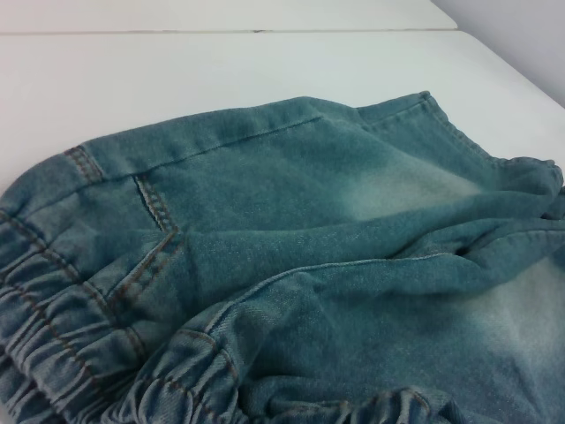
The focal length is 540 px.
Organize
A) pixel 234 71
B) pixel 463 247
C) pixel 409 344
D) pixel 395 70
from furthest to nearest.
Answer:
pixel 395 70 > pixel 234 71 > pixel 463 247 > pixel 409 344

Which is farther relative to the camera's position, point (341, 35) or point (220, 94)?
point (341, 35)

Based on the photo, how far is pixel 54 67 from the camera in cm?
36.1

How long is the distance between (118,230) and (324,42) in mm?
391

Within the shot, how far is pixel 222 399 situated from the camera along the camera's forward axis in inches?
8.63

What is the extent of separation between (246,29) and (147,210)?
0.299m

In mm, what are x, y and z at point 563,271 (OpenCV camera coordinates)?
(231, 46, 437)

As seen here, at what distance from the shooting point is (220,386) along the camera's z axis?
0.722 feet

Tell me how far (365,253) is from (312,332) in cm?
6.8

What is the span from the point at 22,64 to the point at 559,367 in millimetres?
400

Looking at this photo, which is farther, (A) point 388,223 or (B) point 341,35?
(B) point 341,35

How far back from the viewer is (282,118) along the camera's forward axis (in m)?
0.394

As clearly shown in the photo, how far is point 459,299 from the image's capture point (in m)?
0.345

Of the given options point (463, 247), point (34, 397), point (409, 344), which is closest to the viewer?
point (34, 397)

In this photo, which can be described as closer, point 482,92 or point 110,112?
point 110,112

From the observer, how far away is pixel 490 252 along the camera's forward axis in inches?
14.37

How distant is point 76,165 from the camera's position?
27.9 cm

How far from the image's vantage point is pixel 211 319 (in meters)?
0.237

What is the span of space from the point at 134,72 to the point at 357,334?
0.810 ft

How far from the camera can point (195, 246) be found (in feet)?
0.855

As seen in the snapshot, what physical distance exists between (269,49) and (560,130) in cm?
42.3

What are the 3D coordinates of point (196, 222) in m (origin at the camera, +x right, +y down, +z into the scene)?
(-0.045, 0.004, 0.304)

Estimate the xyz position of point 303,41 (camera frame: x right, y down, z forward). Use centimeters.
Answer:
(2.8, -18.1, 56.4)
